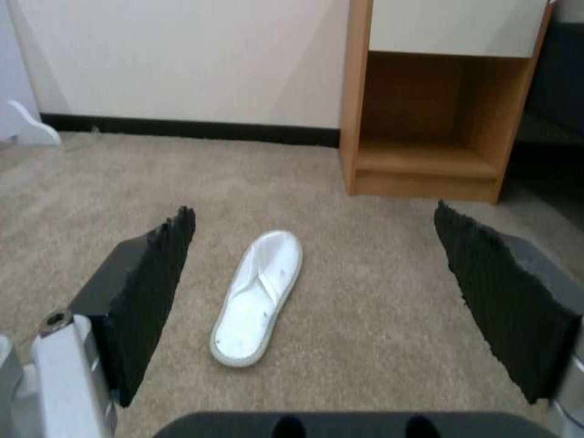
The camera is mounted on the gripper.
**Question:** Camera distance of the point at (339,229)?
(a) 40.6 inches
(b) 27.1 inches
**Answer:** b

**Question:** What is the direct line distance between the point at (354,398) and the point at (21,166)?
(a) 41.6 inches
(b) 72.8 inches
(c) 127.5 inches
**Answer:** a

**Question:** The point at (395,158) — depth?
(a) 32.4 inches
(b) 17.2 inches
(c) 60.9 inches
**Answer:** a

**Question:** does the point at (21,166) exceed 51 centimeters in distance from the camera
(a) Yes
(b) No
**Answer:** a

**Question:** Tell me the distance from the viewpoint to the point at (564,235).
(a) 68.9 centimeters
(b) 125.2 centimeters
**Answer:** a

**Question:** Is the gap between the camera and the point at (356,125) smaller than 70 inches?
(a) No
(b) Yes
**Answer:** b

